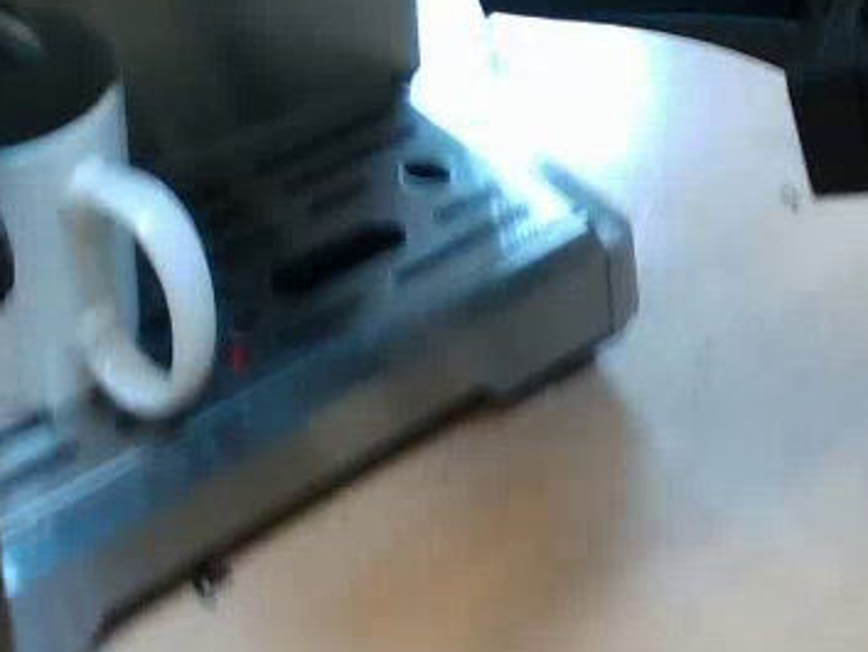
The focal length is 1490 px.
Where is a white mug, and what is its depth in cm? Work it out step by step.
Pixel: (77, 210)
Endpoints: (102, 40), (102, 389)
Size in the image = 389 - 40 = 349 px
True size ≈ 10.2 cm
Distance from the camera = focal length · true size / size in the image = 1490 · 10.2 / 349 = 43.5 cm
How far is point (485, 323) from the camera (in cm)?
50.2
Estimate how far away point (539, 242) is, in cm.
52.3
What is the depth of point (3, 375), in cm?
43.0
